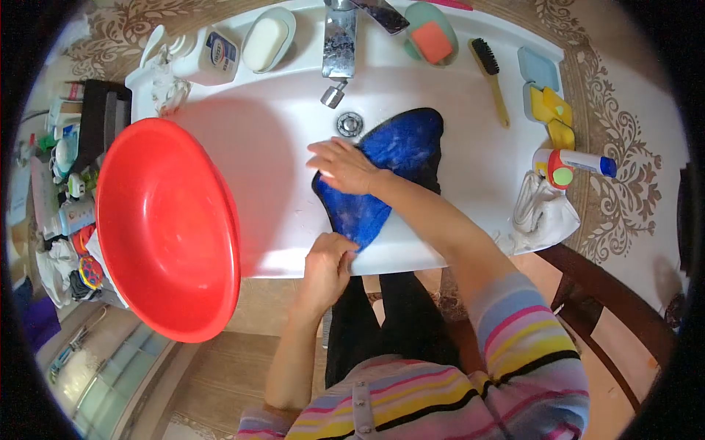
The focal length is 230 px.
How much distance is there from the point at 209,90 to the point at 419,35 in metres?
0.377

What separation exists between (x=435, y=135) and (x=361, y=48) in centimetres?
25.0

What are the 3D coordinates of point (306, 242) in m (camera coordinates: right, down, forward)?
(-0.084, 0.043, 0.417)

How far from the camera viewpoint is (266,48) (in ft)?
0.774

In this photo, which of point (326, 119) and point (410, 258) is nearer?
point (410, 258)

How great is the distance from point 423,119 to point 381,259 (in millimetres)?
321

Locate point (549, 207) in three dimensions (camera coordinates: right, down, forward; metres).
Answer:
(0.349, -0.022, 0.283)

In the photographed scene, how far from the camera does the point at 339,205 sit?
452 mm

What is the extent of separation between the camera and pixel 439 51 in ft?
0.838

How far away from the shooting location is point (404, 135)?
470 mm

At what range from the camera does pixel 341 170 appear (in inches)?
17.05

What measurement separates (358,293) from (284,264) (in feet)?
1.621

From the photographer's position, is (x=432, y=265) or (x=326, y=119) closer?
(x=432, y=265)

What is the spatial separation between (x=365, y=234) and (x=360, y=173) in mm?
119

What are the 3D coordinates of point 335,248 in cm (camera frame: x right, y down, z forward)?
(-2.3, 4.1, 32.3)

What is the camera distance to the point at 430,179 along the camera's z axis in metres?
0.463

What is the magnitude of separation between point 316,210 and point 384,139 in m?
0.218

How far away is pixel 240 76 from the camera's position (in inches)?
12.23

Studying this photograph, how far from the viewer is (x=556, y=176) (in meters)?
0.283

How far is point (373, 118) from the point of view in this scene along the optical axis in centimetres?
47.3
